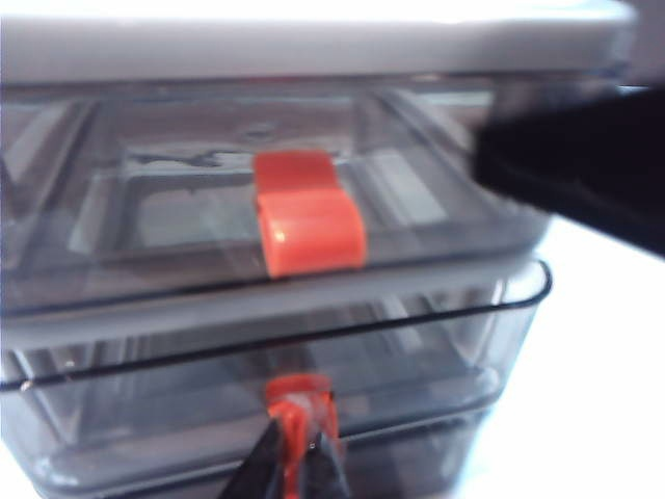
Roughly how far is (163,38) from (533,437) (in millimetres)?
195

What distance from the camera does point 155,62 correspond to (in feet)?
0.22

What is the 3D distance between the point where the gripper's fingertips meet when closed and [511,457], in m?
0.13

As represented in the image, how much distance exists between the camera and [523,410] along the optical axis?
0.20m

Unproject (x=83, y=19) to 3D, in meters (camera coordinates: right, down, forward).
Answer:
(-0.034, -0.030, 0.062)

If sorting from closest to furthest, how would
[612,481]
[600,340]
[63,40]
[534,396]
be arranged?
[63,40] < [612,481] < [534,396] < [600,340]

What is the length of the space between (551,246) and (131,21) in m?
0.30

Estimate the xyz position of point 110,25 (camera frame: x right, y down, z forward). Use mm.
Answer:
(-31, -30, 63)

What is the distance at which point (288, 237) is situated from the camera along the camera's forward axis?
74 millimetres

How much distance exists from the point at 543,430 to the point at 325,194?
0.17 m

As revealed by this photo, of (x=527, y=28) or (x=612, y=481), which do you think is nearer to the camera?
(x=527, y=28)

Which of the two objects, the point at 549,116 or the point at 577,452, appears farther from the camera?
the point at 577,452

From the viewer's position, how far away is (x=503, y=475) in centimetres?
17.9

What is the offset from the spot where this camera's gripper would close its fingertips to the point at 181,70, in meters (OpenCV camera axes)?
(-0.013, -0.063, -0.028)

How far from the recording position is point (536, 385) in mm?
215

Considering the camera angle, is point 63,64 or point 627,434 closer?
point 63,64

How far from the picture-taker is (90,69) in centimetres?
6.5

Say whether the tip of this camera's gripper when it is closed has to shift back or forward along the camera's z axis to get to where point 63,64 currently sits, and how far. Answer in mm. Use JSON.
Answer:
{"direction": "back", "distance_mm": 31}

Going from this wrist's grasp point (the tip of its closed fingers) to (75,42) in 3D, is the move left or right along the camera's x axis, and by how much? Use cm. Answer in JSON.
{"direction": "left", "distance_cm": 2.6}

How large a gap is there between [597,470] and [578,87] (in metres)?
0.17

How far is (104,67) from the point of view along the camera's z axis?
65 millimetres

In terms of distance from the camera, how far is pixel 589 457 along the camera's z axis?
0.19 meters

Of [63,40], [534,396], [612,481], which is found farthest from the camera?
[534,396]

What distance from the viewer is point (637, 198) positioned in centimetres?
7.3

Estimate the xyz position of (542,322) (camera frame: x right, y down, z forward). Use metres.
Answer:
(0.106, 0.038, 0.250)

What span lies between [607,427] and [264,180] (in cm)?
19.3

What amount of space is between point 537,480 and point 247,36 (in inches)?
7.21
